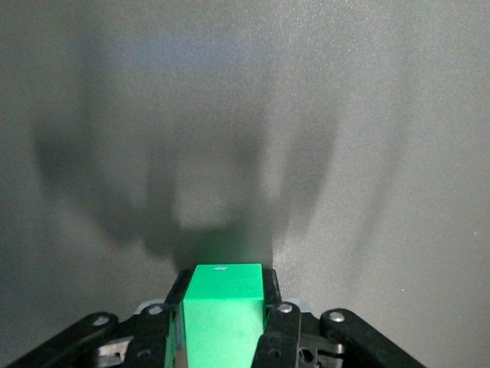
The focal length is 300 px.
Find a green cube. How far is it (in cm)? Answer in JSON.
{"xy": [223, 299], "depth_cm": 12.1}
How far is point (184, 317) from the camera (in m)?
0.13
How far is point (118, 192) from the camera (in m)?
0.14
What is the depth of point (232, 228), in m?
0.15
